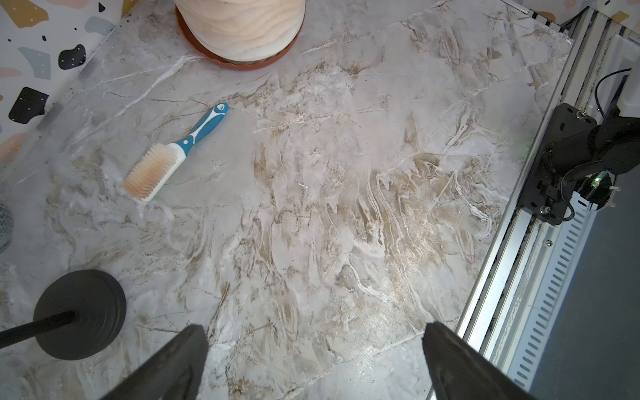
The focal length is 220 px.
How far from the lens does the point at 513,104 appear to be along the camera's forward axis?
1.317 ft

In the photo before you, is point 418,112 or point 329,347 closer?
point 329,347

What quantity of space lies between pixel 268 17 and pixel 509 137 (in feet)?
1.42

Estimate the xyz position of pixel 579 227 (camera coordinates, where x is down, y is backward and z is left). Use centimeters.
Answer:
(2.9, -37.3, -43.9)

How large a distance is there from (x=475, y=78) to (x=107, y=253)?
668 mm

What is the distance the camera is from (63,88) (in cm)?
36.8

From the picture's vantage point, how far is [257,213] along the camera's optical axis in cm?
35.3

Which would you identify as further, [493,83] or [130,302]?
[493,83]

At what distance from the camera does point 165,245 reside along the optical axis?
1.115ft

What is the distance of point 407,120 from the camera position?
0.39 metres

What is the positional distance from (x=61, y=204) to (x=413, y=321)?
0.56 m

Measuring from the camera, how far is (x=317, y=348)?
0.33 meters

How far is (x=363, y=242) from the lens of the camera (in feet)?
1.16

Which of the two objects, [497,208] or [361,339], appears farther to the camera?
[497,208]

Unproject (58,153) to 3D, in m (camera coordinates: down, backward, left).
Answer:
(-0.081, -0.353, 0.405)

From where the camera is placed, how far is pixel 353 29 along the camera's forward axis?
0.41 metres

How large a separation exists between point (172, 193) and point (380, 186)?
332mm

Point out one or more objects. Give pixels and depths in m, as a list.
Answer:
- blue-handled scrub brush (166,162): 0.329 m
- pot (242,27): 0.319 m
- rod (53,323): 0.280 m
